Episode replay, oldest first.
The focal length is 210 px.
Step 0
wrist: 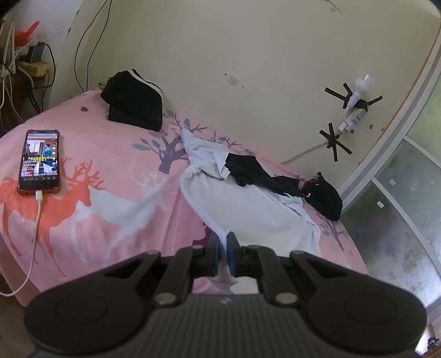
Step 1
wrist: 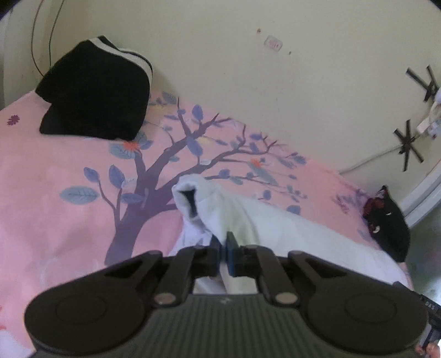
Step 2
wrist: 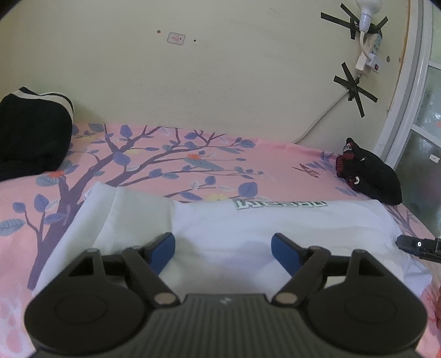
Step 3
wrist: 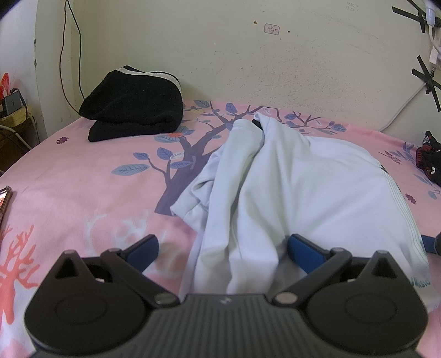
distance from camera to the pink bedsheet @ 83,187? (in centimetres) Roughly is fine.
~19 cm
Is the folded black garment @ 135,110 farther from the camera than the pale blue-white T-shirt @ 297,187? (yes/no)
Yes
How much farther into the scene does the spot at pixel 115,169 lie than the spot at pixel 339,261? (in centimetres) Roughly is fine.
~14 cm
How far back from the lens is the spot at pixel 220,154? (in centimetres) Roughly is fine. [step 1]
~36 cm
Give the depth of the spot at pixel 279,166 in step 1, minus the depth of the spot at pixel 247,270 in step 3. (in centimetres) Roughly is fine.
33 cm
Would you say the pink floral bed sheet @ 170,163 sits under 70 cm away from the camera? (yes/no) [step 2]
Yes
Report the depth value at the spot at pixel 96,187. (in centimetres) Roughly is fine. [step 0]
~28 cm
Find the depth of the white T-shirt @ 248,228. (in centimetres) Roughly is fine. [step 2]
~17 cm
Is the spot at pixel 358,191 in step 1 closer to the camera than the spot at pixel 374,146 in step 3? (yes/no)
No
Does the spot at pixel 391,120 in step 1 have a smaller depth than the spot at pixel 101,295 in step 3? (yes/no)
No
